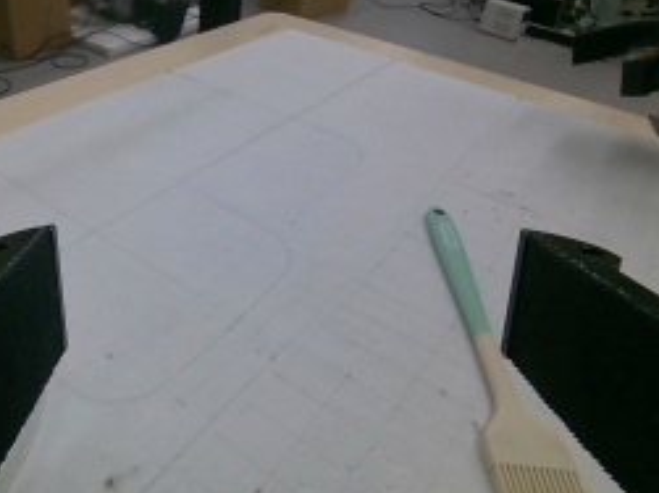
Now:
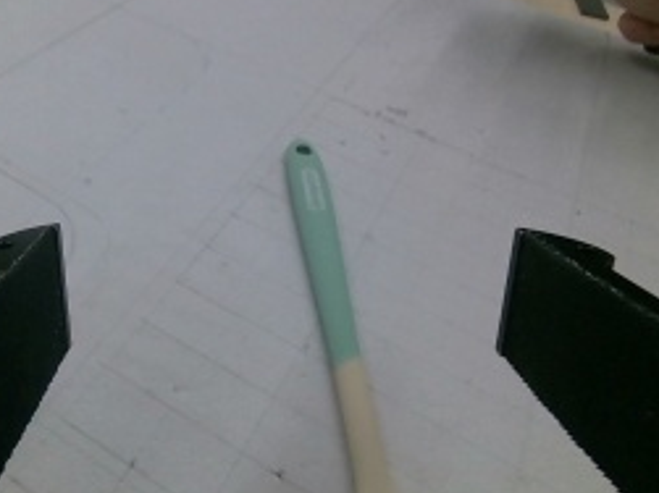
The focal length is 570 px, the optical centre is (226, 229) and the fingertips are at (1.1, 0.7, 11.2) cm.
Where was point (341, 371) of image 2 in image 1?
[478, 339]
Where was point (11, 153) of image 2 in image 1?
[240, 204]
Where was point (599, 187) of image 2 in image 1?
out of view
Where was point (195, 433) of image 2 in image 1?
[385, 365]
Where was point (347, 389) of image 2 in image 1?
[484, 349]
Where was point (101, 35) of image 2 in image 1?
[285, 135]
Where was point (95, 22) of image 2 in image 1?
[280, 126]
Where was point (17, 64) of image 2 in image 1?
[233, 150]
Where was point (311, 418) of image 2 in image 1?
[460, 364]
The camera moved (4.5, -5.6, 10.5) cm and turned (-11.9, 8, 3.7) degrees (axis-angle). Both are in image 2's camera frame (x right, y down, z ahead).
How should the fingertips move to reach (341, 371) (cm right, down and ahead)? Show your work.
Match in image 1: (478, 339)
Lens distortion: small
Without the rotation = (478, 339) rotated by (11.9, -8, -3.7) degrees = (387, 204)
Parallax in y = 204 − 371 = -167 px
Pixels from centre = 204 − 229 = -25 px
Depth = (focal length × move down − pixels from centre × move ahead) / parallax = (570 × (-5.6) − (-25) × 10.5) / (-167) = (-3192 − (-262.5)) / (-167) = -2929.5 / (-167) = 17.5 cm
Right of the camera = (x − centre x) × depth / focal length = (341 − 226) × 17.5 / 570 = 3.5 cm
Down from the camera = (y − centre y) × depth / focal length = (371 − 229) × 17.5 / 570 = 4.4 cm
From the fingertips = (right, down, depth) − fingertips = (3.5, 4.4, 17.5) − (1.1, 0.7, 11.2) = (2.4, 3.7, 6.3) cm
Between the fingers? no
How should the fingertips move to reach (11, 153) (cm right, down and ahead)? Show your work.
Match in image 1: (240, 204)
Lens distortion: small
Without the rotation = (240, 204) rotated by (11.9, -8, -3.7) degrees = (153, 84)
Parallax in x = 153 − 11 = 142 px
Pixels from centre = 153 − 226 = -73 px
Depth = (focal length × move right − pixels from centre × move ahead) / parallax = (570 × 4.5 − (-73) × 10.5) / 142 = (2565 − (-766.5)) / 142 = 3331.5 / 142 = 23.5 cm
Right of the camera = (x − centre x) × depth / focal length = (11 − 226) × 23.5 / 570 = -8.9 cm
Down from the camera = (y − centre y) × depth / focal length = (153 − 229) × 23.5 / 570 = -3.1 cm
From the fingertips = (right, down, depth) − fingertips = (-8.9, -3.1, 23.5) − (1.1, 0.7, 11.2) = (-10.0, -3.8, 12.3) cm
Between the fingers? no
